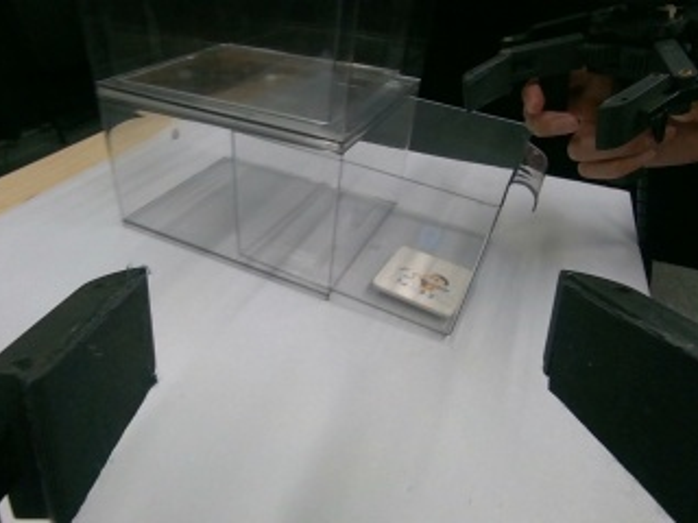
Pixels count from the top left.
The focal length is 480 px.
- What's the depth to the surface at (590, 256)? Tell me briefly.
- The surface at (590, 256) sits about 0.408 m away.
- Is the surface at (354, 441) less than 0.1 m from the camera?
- nope
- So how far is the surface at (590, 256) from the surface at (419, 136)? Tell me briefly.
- Estimated: 0.173 m.
